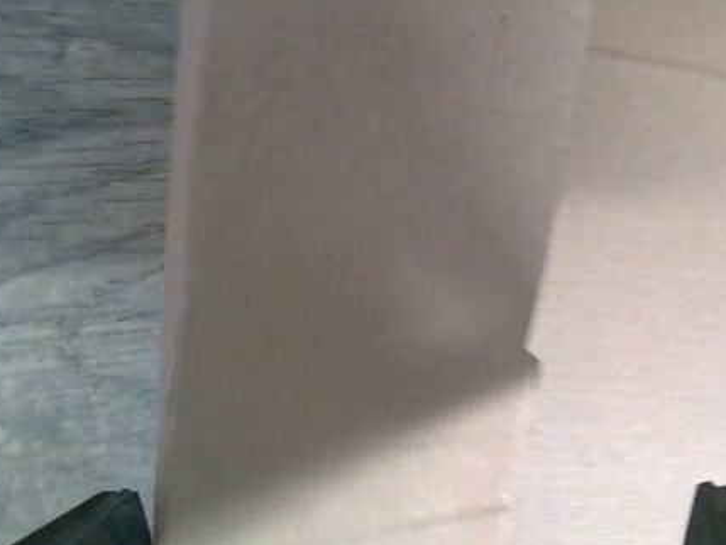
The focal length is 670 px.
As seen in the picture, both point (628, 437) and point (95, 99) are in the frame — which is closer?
point (95, 99)

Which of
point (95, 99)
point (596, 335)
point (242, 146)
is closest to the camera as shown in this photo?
point (242, 146)

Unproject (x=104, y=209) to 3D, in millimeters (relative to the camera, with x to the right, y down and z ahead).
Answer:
(-54, -13, 143)

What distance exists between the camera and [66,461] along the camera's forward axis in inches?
6.00

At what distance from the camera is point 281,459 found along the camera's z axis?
4.49 inches

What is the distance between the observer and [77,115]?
0.456 feet

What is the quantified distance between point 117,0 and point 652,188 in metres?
0.124

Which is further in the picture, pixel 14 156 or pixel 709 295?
pixel 709 295

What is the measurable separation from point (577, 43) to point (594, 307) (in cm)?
6.2

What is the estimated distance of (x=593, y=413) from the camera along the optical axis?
0.165 meters

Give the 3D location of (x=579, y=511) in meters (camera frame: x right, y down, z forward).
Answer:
(0.057, 0.064, 0.170)

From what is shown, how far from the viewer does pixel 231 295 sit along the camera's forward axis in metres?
0.109

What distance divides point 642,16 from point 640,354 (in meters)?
0.081

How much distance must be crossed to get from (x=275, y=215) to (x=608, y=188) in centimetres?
8.5

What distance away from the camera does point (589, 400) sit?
0.538 feet

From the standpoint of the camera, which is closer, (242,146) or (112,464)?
(242,146)

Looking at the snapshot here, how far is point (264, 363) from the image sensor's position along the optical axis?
11.2 cm

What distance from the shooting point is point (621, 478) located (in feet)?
0.556

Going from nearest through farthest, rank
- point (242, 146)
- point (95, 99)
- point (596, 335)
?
point (242, 146), point (95, 99), point (596, 335)

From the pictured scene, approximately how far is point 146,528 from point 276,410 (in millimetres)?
27

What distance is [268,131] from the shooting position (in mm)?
108

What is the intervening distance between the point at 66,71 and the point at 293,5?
0.057m

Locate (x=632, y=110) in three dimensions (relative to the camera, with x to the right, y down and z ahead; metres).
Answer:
(0.063, -0.038, 0.151)
